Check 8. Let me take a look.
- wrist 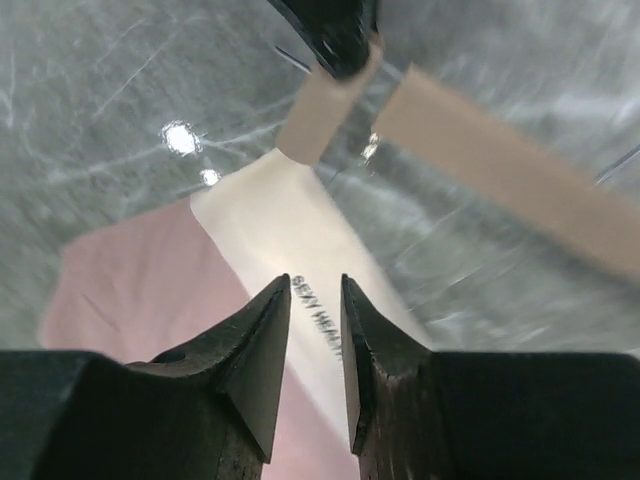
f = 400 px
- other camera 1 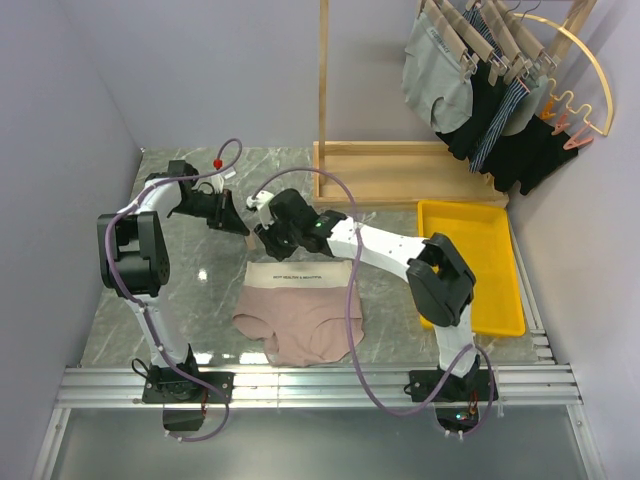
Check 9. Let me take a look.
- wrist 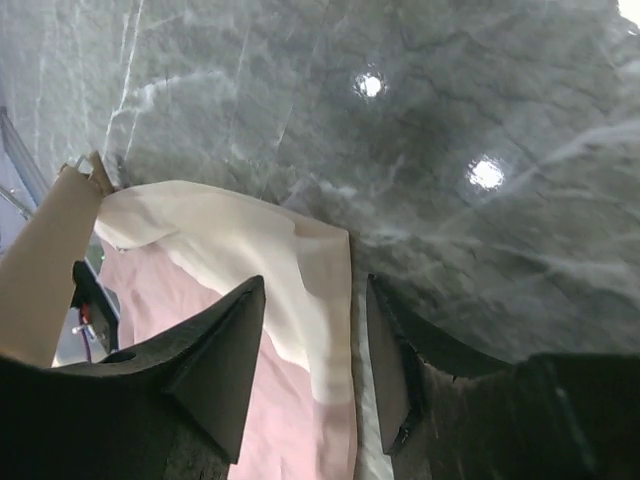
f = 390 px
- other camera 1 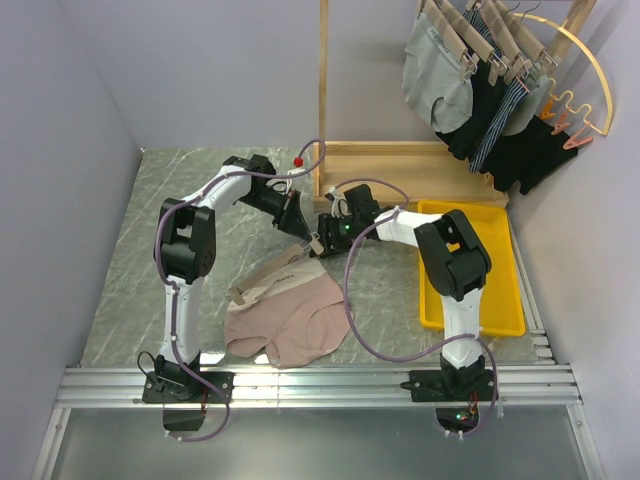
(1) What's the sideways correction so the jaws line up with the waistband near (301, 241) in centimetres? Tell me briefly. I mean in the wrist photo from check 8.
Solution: 1.1cm left, roughly.
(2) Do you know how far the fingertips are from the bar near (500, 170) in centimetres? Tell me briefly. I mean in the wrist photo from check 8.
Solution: 9.1cm.
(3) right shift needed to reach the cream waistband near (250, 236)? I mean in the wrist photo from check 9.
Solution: no
